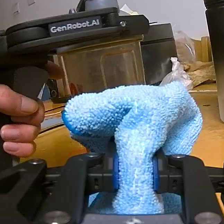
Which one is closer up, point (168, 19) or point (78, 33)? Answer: point (78, 33)
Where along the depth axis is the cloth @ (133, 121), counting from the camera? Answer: 108 millimetres
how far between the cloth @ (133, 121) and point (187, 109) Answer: 35 millimetres
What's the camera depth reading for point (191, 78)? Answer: 794 millimetres
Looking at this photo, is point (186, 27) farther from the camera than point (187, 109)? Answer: yes
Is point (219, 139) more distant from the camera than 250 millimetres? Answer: yes
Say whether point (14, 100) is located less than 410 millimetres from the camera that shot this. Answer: yes
